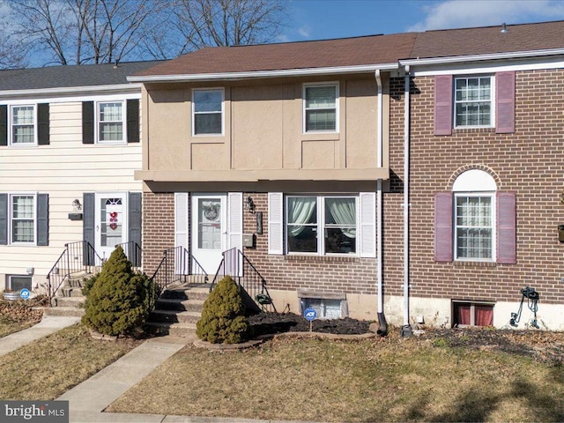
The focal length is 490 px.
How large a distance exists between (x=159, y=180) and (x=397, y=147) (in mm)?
5042

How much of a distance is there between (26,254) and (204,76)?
678 centimetres

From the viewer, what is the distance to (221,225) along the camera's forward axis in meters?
10.9

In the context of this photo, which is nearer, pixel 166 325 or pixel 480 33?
pixel 166 325

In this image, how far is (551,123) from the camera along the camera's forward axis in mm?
9156

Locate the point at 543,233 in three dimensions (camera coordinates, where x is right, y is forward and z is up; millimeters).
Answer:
(4848, 9148, -417)

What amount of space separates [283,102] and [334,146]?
4.70 feet

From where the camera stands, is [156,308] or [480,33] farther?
[480,33]

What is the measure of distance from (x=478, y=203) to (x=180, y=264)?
639 cm

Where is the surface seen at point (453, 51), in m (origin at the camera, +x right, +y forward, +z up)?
(3.39, 9.74, 3.16)

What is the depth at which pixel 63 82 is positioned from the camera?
12938mm

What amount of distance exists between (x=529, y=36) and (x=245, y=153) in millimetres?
6556

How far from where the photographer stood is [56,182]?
41.0 feet

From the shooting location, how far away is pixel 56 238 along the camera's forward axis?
12.5m

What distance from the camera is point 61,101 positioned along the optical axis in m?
12.4

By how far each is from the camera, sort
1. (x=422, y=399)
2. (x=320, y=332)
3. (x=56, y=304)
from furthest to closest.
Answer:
(x=56, y=304) > (x=320, y=332) > (x=422, y=399)

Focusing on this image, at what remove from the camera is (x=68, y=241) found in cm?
1244

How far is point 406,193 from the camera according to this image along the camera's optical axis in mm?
9703

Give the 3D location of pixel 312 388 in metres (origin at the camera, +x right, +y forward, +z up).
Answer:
(0.41, 6.73, -2.41)

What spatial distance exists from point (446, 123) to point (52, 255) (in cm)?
991

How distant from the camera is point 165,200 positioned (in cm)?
1102

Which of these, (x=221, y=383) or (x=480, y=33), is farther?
(x=480, y=33)

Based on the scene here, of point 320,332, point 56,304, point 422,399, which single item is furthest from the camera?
point 56,304
